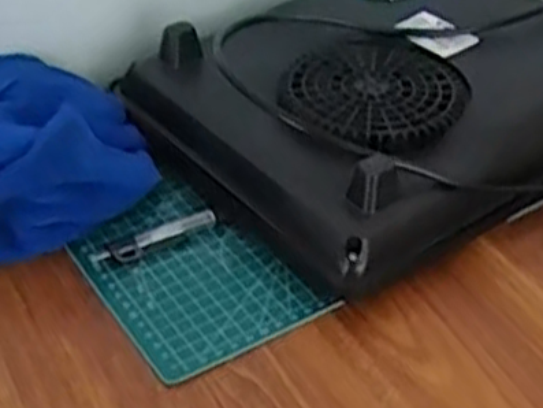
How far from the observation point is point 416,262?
56.8 centimetres

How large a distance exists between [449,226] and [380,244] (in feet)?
0.188

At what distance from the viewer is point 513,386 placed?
0.502m

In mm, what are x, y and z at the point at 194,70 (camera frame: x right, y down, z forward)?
(-54, -95, 665)

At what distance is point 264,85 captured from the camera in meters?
0.632

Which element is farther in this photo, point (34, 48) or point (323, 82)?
point (34, 48)

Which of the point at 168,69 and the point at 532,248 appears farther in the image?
the point at 168,69

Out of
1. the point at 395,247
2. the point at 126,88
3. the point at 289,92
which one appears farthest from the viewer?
the point at 126,88

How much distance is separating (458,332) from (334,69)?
209mm

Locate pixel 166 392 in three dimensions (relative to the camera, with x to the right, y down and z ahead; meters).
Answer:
(-0.056, 0.100, 0.503)

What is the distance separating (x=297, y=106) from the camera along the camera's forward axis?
24.15 inches

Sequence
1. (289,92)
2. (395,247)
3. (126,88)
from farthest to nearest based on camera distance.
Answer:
(126,88), (289,92), (395,247)

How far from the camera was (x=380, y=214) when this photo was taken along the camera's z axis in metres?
0.547

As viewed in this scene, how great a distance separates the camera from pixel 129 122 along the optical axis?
25.90 inches

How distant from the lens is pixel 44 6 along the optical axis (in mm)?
666

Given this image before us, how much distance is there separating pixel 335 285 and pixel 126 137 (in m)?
0.195

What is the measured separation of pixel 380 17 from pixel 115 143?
0.776ft

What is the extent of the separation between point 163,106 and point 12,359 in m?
0.220

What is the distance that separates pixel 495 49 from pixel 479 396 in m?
0.281

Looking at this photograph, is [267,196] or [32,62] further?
[32,62]

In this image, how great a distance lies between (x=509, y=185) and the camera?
1.947 ft

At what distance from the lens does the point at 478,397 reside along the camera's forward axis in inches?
19.52

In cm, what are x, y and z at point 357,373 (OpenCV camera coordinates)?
(4.7, 9.2, 50.7)
